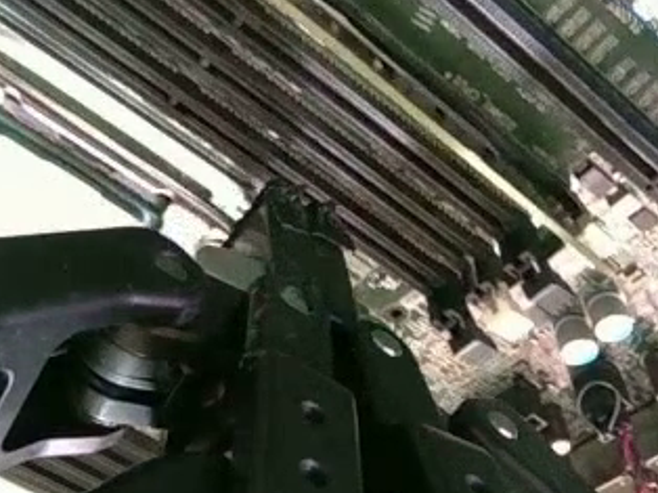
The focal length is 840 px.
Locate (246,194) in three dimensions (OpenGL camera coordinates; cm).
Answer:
(-1.8, 1.1, -17.5)

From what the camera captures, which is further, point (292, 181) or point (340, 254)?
point (292, 181)

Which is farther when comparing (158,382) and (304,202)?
(304,202)

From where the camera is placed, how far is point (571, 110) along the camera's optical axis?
0.154 metres

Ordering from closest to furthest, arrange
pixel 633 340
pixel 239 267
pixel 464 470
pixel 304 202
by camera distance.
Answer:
pixel 464 470 < pixel 239 267 < pixel 304 202 < pixel 633 340

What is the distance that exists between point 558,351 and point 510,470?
99 mm

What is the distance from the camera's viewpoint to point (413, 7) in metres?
0.152

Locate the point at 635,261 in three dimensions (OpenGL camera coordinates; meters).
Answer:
(0.065, -0.003, -0.187)

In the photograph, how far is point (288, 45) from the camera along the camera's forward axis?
0.154 m

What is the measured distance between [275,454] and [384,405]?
2.9 cm

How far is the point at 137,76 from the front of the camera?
0.157m

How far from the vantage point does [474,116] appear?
0.542ft

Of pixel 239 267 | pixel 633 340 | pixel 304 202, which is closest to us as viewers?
pixel 239 267

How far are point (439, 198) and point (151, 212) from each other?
0.195ft

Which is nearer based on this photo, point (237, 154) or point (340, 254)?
point (340, 254)

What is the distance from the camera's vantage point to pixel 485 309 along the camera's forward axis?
174 millimetres

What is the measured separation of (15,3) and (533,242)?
11.0 centimetres

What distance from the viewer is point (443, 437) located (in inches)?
3.95

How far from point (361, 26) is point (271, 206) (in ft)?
0.121

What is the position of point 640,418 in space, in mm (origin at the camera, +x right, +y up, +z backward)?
(75, -42, -210)

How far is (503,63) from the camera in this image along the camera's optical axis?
150mm

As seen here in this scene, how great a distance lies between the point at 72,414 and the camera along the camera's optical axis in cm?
10.3

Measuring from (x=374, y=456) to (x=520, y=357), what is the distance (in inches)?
4.26
